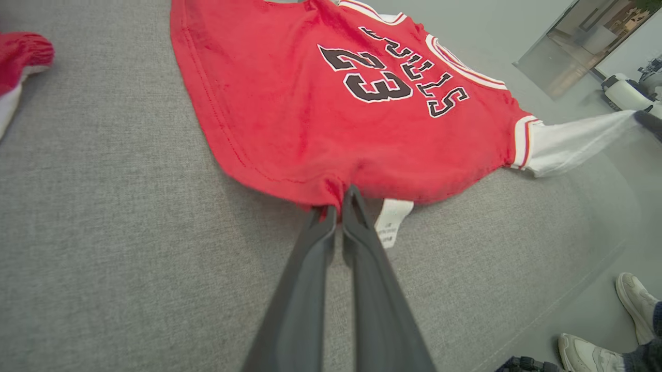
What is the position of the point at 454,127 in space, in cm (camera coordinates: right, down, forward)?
(13.1, -5.5, 26.7)

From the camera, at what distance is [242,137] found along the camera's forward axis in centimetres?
17.5

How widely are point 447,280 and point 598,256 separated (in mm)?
241

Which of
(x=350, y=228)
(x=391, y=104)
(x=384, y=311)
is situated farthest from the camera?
(x=391, y=104)

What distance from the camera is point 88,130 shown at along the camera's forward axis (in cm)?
13.9

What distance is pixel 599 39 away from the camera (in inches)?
116.10

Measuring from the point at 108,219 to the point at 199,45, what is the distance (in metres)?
0.151

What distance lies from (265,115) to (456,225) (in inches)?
6.93

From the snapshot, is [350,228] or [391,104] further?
[391,104]

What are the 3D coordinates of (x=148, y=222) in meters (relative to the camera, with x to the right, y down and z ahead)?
(-0.094, 0.023, 0.128)

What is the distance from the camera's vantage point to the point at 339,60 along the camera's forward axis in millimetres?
268

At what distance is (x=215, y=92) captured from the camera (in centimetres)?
18.5

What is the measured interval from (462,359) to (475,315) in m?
0.031

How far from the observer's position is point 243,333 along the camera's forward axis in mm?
121

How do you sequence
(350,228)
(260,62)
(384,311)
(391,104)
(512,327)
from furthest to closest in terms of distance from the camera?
(391,104) → (260,62) → (512,327) → (350,228) → (384,311)

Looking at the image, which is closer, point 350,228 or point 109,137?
point 350,228

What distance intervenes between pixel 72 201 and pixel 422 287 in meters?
0.206

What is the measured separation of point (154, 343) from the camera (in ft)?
0.350

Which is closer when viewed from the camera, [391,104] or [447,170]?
[447,170]

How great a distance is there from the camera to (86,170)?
129 millimetres

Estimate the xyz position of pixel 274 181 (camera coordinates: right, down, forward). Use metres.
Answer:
(-0.033, 0.001, 0.147)

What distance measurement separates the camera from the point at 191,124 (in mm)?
165

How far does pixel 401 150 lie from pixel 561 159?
8.08 inches
